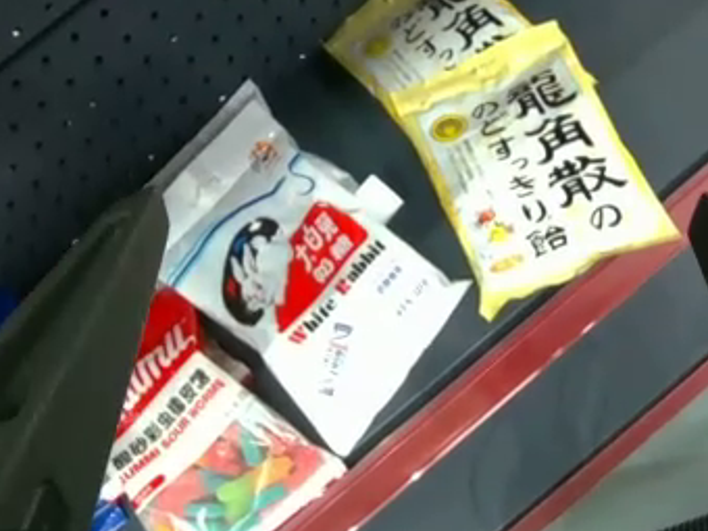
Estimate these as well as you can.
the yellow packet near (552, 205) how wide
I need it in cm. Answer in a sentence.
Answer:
The width of the yellow packet near (552, 205) is 12.3 centimetres.
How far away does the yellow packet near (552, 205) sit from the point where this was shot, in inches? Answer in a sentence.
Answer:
From the lens, the yellow packet near (552, 205) is about 17.5 inches away.
